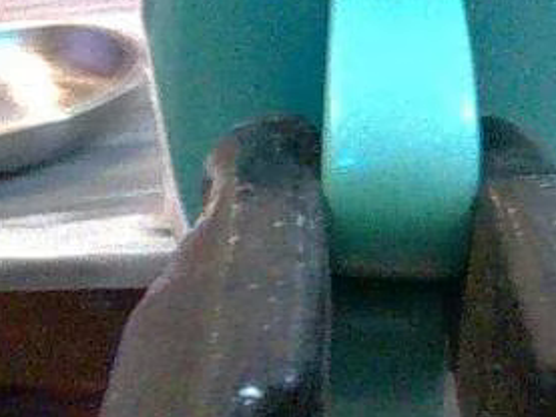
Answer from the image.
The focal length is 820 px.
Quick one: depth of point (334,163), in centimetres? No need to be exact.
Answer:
Close to 7 centimetres.
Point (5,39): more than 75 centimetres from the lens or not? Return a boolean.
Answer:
False
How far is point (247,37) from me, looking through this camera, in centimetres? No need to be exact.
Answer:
Estimated at 10 centimetres.
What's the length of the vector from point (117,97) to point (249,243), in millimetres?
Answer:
About 310 millimetres, straight-line.
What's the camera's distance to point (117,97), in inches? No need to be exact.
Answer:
Maybe 14 inches.
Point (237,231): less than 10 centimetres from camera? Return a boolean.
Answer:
True
